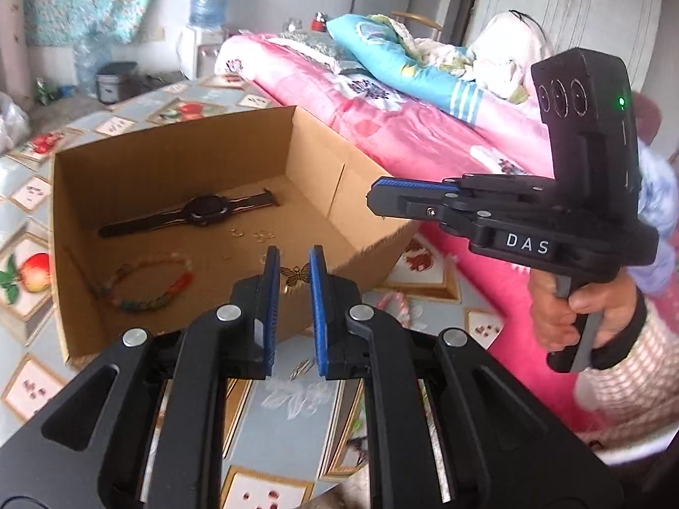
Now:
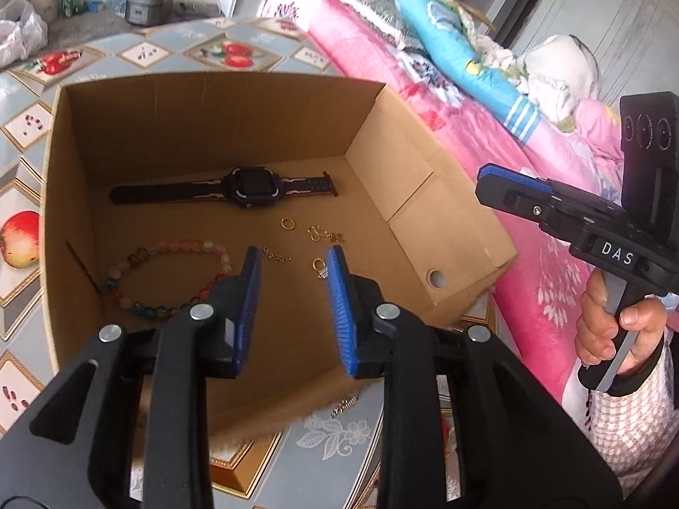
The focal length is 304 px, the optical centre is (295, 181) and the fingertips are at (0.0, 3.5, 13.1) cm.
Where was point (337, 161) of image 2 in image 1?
[279, 179]
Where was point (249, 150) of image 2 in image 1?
[203, 182]
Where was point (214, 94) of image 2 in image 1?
[170, 142]
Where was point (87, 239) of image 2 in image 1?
[85, 265]
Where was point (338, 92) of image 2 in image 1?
[264, 121]
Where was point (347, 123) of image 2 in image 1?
[278, 145]
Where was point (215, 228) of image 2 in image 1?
[179, 243]
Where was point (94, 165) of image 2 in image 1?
[84, 212]
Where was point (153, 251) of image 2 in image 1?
[135, 265]
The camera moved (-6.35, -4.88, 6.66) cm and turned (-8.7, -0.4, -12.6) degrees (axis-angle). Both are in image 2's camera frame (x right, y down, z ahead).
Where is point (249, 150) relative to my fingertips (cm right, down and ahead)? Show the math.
Same point in image 1: (203, 182)
Lens distortion: too large to triangulate
Estimated depth ≈ 29.5 cm
Right of the camera = (x - centre x) × depth / focal length = (249 - 295) × 29.5 / 304 = -4.5 cm
Down from the camera = (y - centre y) × depth / focal length = (150 - 181) × 29.5 / 304 = -3.0 cm
From the fingertips = (right, down, depth) - fingertips = (-4.5, -3.0, 29.5) - (0.0, 3.5, 13.1) = (-4.5, -6.5, 16.4) cm
Would the fingertips close on that exact spot? no
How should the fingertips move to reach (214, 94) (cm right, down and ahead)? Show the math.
Same point in image 1: (170, 142)
Lens distortion: too large to triangulate
Estimated depth ≈ 22.9 cm
Right of the camera ≈ -6.4 cm
Down from the camera ≈ -6.9 cm
From the fingertips = (right, down, depth) - fingertips = (-6.4, -6.9, 22.9) - (0.0, 3.5, 13.1) = (-6.4, -10.4, 9.8) cm
Would the fingertips close on that exact spot? no
